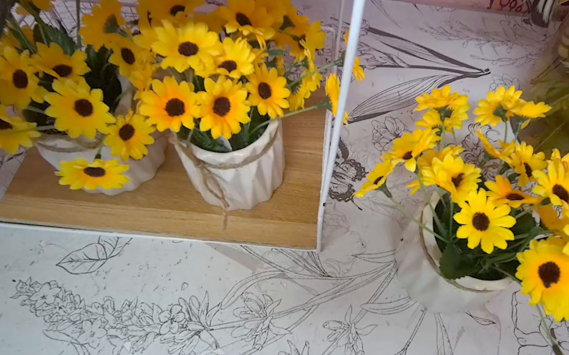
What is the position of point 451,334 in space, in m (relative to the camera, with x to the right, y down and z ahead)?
(0.149, 0.130, 0.281)

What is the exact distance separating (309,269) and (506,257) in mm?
168

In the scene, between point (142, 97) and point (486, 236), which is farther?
point (142, 97)

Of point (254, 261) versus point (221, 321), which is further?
point (254, 261)

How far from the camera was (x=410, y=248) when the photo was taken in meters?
0.270

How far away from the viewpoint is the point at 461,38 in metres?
0.465

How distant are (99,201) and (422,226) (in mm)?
292

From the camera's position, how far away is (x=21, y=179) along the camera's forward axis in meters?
0.367

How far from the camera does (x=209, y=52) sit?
21.8 centimetres

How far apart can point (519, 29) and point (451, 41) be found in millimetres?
117

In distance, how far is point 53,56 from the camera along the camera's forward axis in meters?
0.259

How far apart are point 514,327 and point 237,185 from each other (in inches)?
10.85

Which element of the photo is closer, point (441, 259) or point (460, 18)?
point (441, 259)

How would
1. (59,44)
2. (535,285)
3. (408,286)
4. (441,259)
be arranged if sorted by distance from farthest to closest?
1. (408,286)
2. (59,44)
3. (441,259)
4. (535,285)

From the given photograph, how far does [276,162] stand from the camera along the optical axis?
31.1 cm

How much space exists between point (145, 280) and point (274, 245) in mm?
115

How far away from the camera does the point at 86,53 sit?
25.9 cm

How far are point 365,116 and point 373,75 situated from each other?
6.5 centimetres

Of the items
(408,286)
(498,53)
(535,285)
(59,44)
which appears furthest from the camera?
(498,53)

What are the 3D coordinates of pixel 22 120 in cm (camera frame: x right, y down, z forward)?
(-17.3, -3.5, 26.3)

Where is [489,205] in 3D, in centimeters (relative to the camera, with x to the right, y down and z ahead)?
(13.0, 1.7, 20.0)

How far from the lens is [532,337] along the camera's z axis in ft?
0.901

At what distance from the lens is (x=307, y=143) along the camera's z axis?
0.375 meters
